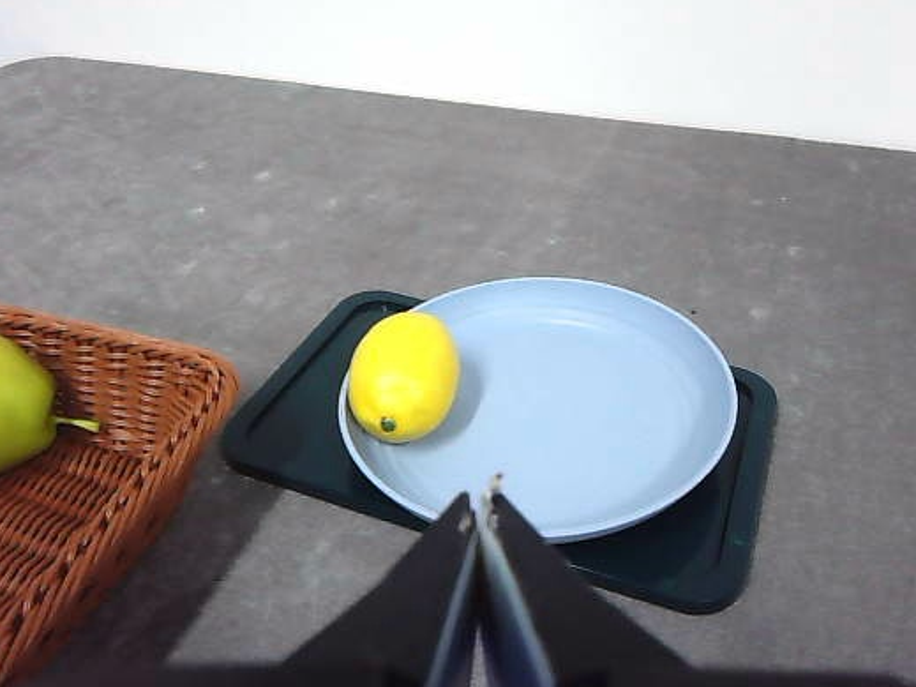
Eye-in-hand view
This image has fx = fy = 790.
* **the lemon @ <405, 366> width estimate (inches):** 2.1
